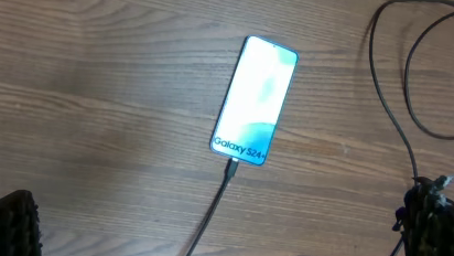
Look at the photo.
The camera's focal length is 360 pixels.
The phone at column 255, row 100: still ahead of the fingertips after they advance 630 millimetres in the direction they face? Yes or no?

No.

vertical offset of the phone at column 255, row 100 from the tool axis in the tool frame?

The gripper should go 152 millimetres down.

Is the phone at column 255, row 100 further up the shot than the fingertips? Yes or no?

Yes.

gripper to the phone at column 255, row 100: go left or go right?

From what I can see, right.

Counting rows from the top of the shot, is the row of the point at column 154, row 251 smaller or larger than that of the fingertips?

The row number is larger for the point at column 154, row 251.

